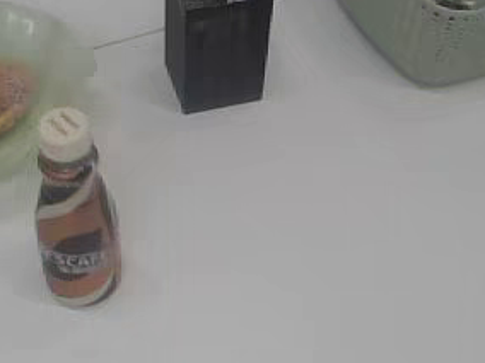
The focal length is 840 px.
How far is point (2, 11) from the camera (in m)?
0.74
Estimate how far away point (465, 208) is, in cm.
65.0
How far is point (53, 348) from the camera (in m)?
0.59
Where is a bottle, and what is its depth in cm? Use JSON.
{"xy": [77, 224], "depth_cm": 53.6}
